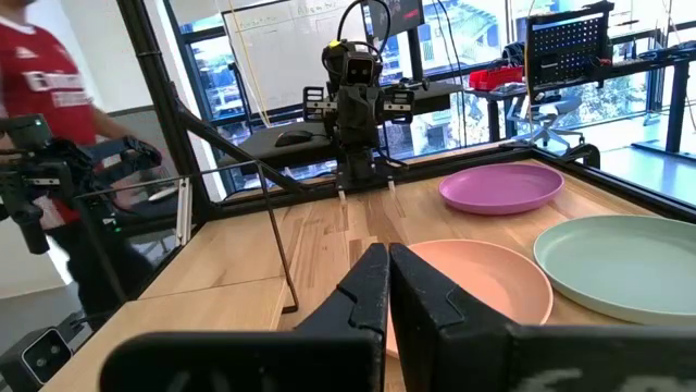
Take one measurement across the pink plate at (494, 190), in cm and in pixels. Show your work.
Physical size ≈ 18.7 cm
Opposite edges: (441, 192), (562, 186)
Size in pixels = √((562 − 441)² + (192 − 186)²) = 121 px
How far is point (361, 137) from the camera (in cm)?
72.8
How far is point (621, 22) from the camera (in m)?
2.675
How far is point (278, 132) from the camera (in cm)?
134.7
